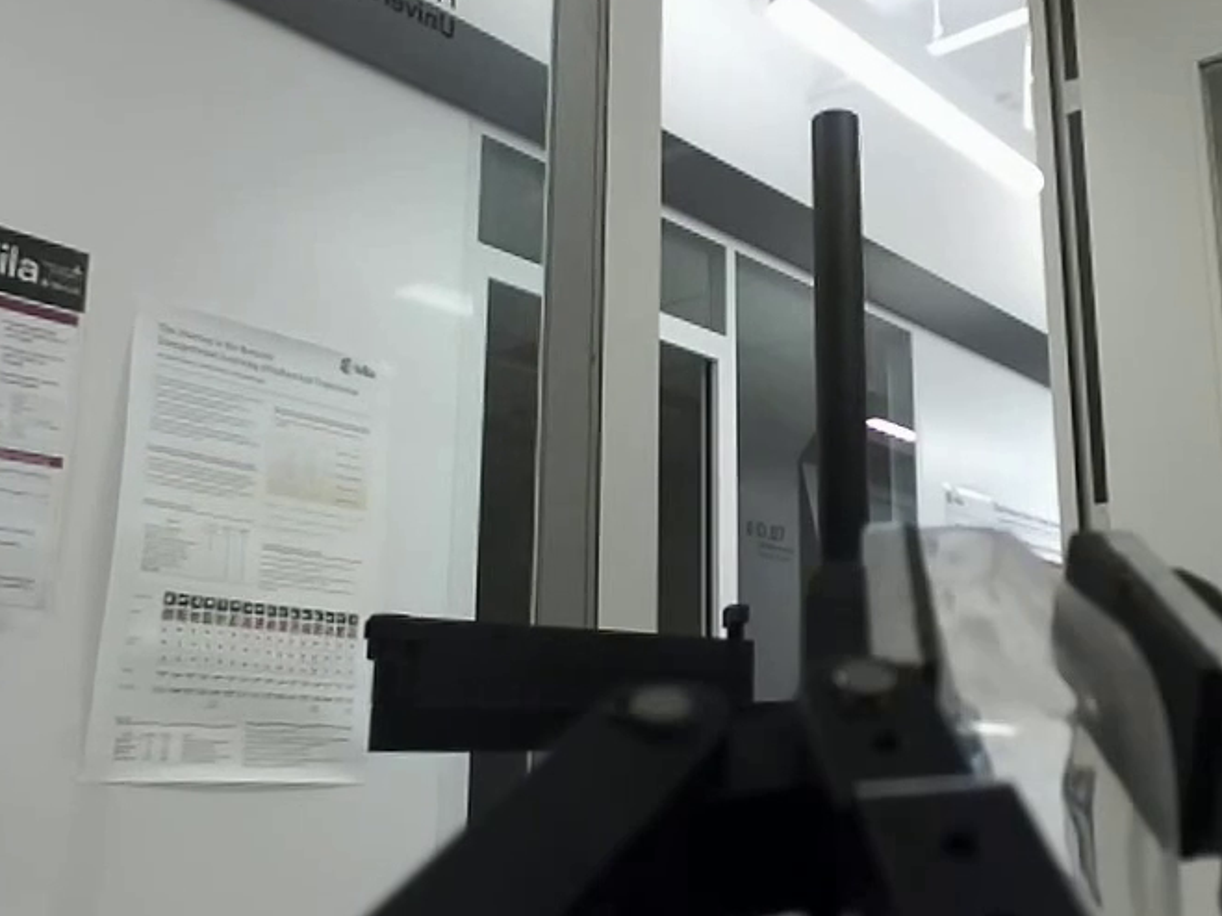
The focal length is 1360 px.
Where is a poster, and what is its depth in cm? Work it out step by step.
Location: (249, 533)
Endpoints: (222, 781), (263, 331)
Span in pixels = sqrt((263 - 222)^2 + (781 - 331)^2) = 452 px
Real span ≈ 84.6 cm
Distance = focal length * real span / span in pixels = 1360 * 84.6 / 452 = 254.5 cm
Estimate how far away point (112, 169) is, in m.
2.417
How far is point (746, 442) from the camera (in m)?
4.126
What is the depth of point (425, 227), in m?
2.953
